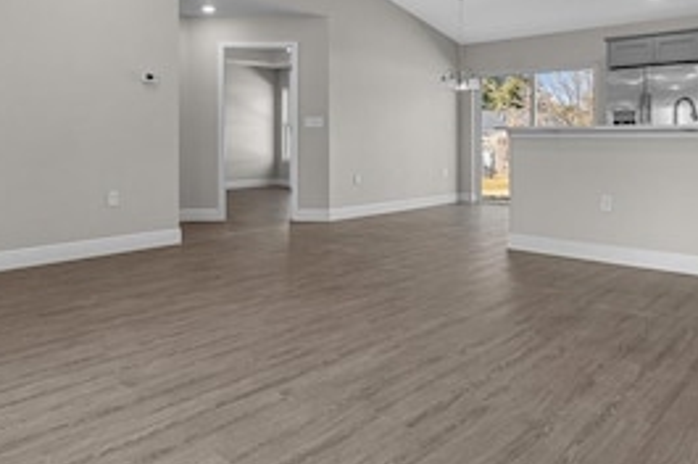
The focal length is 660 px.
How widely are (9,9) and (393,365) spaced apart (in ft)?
12.8

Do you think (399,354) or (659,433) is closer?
(659,433)

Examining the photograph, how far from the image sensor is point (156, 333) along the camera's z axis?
3.40 meters

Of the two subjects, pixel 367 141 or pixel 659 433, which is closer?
pixel 659 433

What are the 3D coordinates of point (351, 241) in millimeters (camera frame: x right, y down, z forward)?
(-7, 40, 6400)

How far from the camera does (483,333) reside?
347 centimetres

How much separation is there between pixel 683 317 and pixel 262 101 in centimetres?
952

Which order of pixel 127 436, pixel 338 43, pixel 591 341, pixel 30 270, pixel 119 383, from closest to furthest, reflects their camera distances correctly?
pixel 127 436 → pixel 119 383 → pixel 591 341 → pixel 30 270 → pixel 338 43

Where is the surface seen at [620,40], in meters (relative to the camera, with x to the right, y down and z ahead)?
(3.31, -2.41, 8.22)

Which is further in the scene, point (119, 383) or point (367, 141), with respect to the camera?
point (367, 141)

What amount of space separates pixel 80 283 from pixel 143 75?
6.54 ft

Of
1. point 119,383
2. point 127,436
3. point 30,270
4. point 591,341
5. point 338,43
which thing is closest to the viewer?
point 127,436

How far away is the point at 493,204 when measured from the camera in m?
9.78

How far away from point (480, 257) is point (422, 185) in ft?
12.4

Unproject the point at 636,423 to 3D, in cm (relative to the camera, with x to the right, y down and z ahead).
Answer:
(97, 62, 247)

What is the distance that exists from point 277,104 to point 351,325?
31.0ft

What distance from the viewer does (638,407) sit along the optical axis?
8.56 feet

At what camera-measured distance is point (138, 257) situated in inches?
213

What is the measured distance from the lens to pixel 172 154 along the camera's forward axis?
5814mm

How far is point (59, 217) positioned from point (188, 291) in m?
1.59

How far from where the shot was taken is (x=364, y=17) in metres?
7.93

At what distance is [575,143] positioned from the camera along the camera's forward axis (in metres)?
5.54

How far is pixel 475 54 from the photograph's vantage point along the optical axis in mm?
9883
